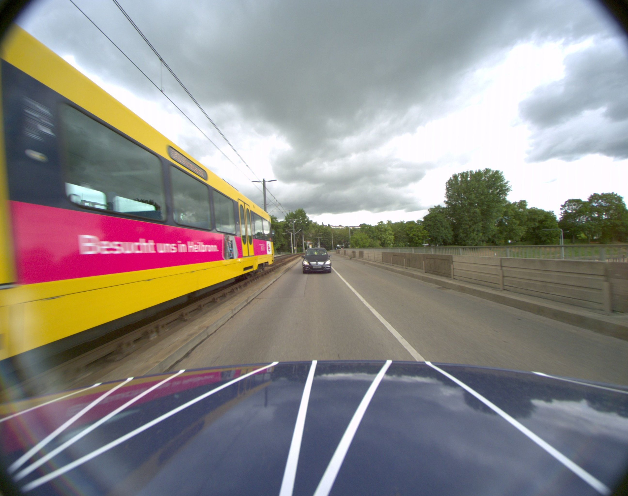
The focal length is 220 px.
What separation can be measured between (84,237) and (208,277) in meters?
2.87

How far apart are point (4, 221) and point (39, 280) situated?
21.6 inches

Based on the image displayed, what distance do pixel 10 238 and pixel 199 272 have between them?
2.98m

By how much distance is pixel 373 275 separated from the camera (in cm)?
1288

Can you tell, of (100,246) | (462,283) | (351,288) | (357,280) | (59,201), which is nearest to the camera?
(59,201)

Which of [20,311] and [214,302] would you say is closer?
[20,311]

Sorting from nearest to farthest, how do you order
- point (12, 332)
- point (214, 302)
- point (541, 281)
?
point (12, 332) < point (541, 281) < point (214, 302)

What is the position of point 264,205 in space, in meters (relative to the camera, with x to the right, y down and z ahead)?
(-5.78, -5.15, 25.38)

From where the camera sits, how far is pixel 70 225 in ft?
7.56

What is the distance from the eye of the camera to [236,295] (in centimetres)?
784

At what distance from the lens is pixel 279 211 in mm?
25513

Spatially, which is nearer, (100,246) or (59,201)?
(59,201)

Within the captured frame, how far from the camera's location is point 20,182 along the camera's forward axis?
1.93 m

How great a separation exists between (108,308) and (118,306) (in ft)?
0.48

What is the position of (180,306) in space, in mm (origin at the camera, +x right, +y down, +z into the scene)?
(-2702, 1112, 4417)

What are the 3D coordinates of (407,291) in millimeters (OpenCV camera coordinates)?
(3515, 1561, 8435)

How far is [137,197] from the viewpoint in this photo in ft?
19.9

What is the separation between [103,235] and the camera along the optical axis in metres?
2.67

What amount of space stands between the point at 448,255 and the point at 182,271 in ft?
36.7

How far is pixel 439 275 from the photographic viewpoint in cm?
900

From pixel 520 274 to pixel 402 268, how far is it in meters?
7.25

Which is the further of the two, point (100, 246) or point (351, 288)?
point (351, 288)

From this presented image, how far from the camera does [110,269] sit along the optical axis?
107 inches
